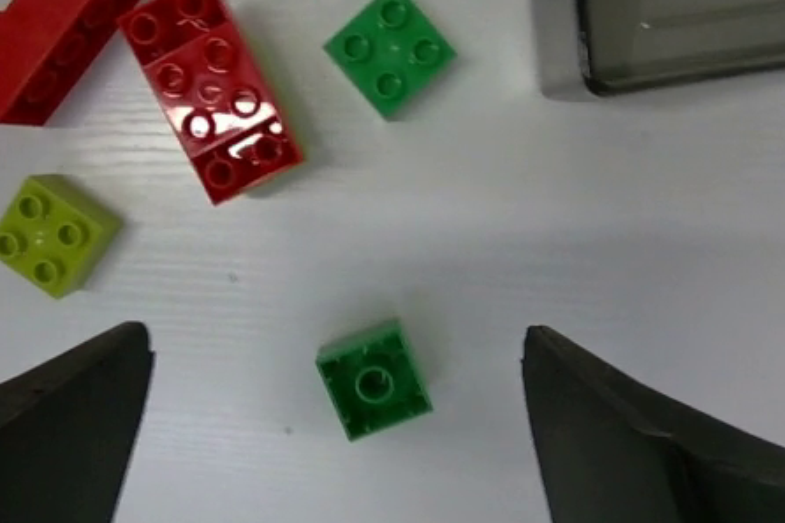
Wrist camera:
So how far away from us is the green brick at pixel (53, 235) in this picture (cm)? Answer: 23.6 cm
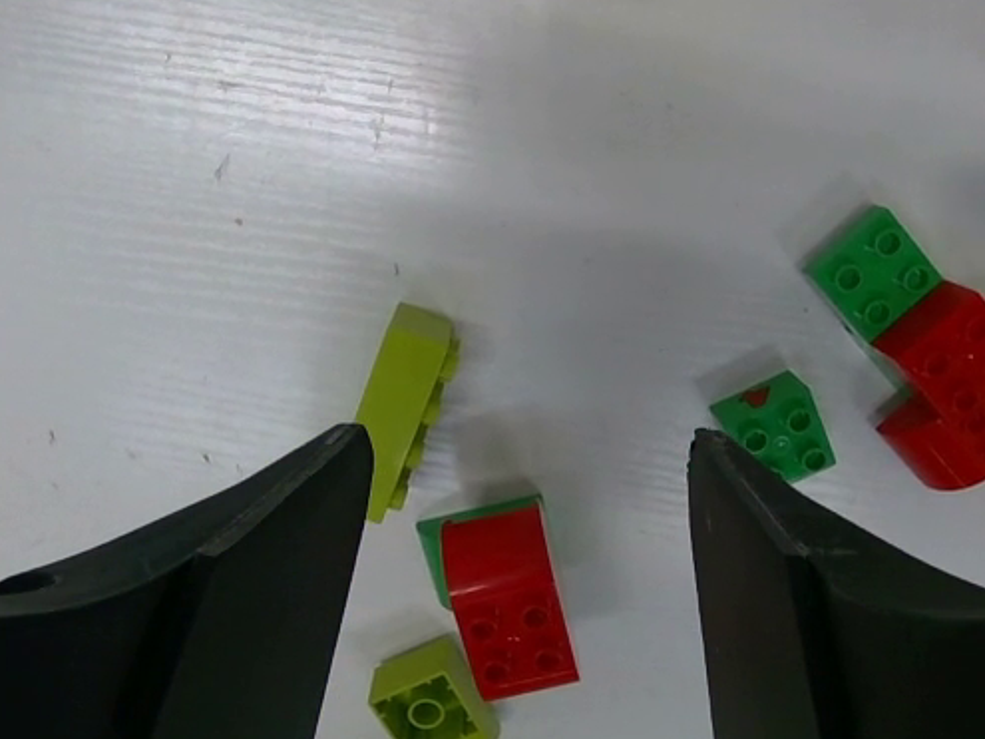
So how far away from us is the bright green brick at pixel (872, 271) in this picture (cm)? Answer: 24.9 cm
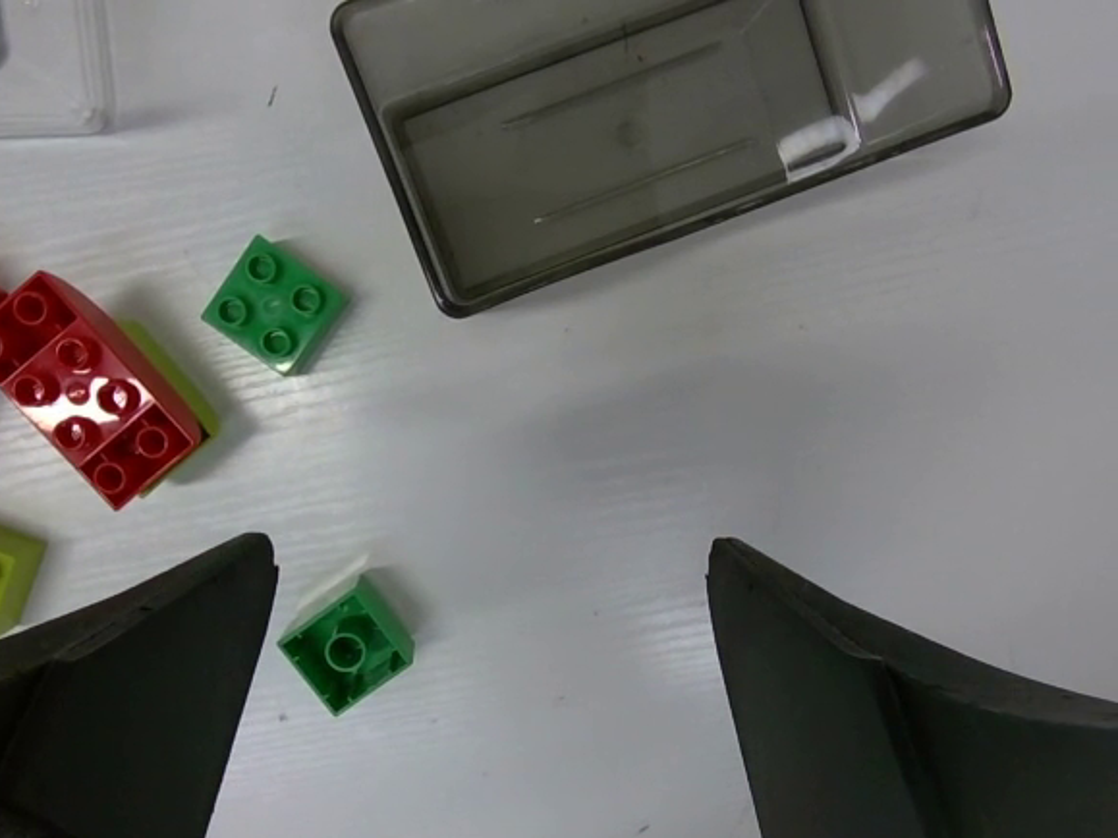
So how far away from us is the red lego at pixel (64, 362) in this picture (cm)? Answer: 20.8 cm
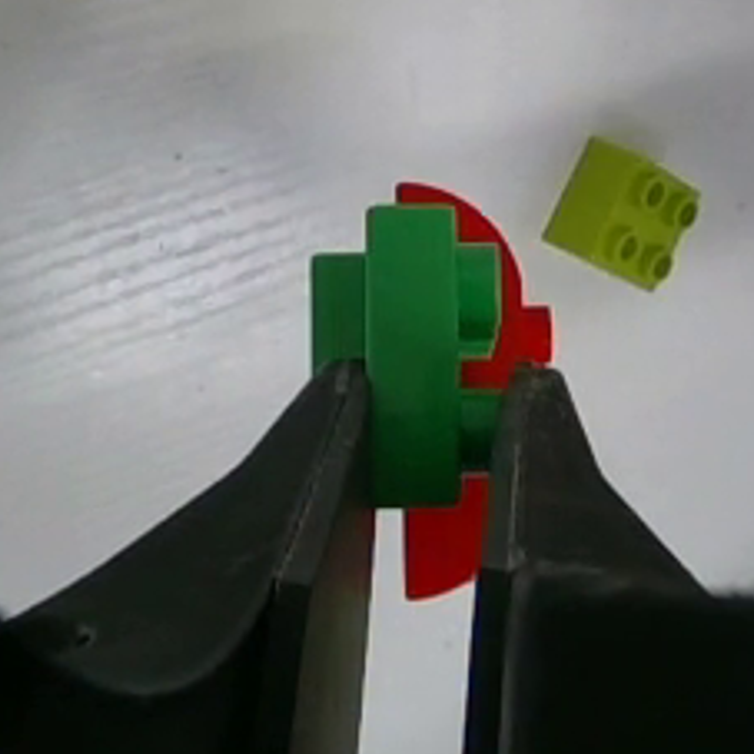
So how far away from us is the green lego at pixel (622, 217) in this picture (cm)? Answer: 34.8 cm
